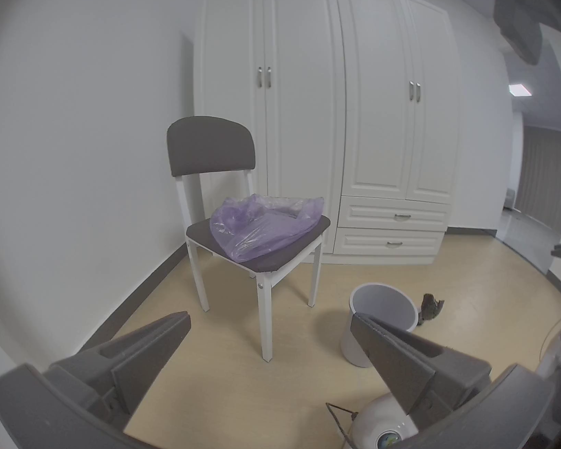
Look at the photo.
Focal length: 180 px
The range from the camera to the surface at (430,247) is 1013 millimetres.
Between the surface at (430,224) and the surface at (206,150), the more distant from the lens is the surface at (430,224).
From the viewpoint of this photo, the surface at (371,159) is 857 millimetres away.
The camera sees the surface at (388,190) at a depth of 908 millimetres.
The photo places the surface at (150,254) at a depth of 825 millimetres.
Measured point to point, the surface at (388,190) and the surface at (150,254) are 1367 millimetres apart.
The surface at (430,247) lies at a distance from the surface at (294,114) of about 1202 millimetres.
